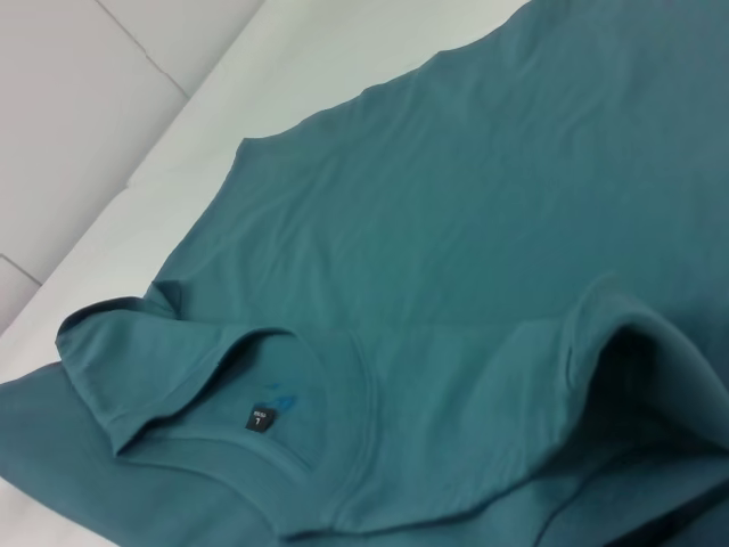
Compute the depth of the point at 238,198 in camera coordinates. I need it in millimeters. 626 millimeters.
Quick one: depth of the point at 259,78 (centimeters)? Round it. 94 centimeters.
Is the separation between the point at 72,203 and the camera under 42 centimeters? No.
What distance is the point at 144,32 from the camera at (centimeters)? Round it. 110 centimeters.
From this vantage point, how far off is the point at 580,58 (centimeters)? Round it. 44 centimeters.
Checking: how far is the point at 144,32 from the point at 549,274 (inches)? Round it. 38 inches.
